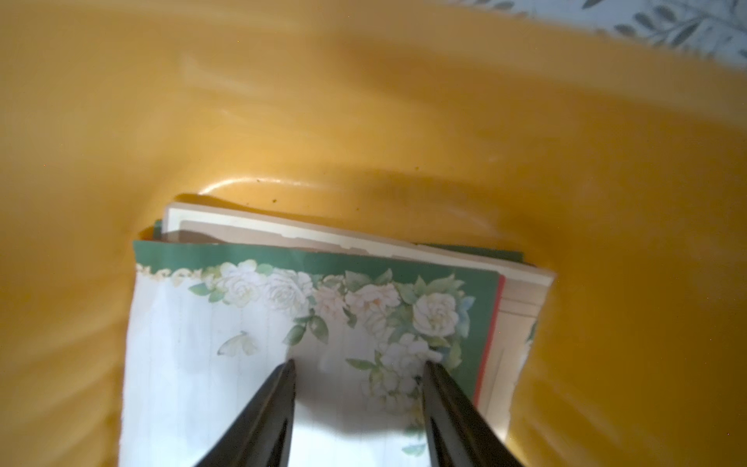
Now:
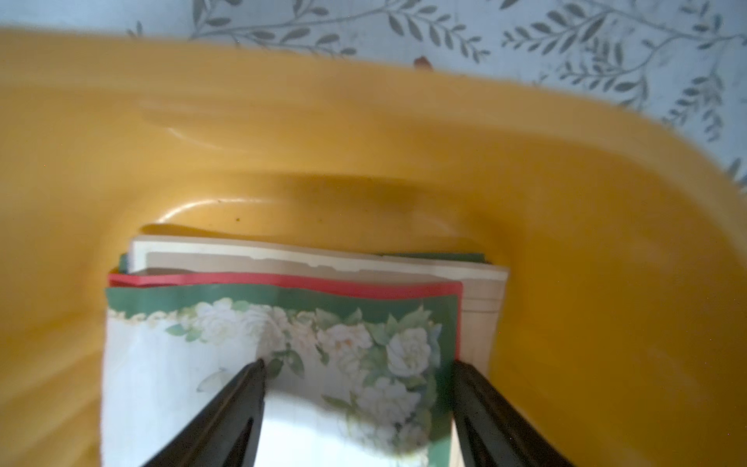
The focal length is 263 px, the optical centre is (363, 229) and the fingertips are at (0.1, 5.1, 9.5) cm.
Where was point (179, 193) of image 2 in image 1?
[219, 167]
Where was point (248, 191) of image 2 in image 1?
[287, 173]
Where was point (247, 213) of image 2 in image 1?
[284, 195]
